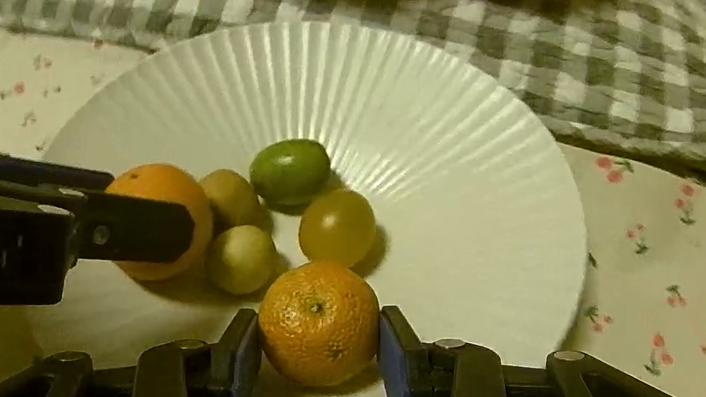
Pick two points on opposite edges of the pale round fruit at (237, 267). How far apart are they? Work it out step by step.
Real size ≈ 2.5 cm
Endpoints: (227, 291), (256, 227)
Size in pixels = √((256 − 227)² + (291 − 227)²) = 70 px
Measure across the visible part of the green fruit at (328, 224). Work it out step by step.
Real size ≈ 2.8 cm
Endpoints: (301, 219), (375, 233)
Size in pixels = √((375 − 301)² + (233 − 219)²) = 75 px
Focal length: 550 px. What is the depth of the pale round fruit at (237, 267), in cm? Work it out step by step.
Depth = focal length × real size ÷ size in pixels = 550 × 2.5 ÷ 70 = 19.6 cm
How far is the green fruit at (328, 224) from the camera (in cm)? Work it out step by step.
Depth = focal length × real size ÷ size in pixels = 550 × 2.8 ÷ 75 = 20.5 cm
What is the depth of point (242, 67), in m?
0.253
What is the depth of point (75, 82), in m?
0.298
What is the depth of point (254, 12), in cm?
28.5
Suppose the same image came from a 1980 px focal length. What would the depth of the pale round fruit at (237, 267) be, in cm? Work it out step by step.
Depth = focal length × real size ÷ size in pixels = 1980 × 2.5 ÷ 70 = 70.7 cm
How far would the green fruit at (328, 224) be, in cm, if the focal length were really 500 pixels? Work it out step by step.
Depth = focal length × real size ÷ size in pixels = 500 × 2.8 ÷ 75 = 18.7 cm
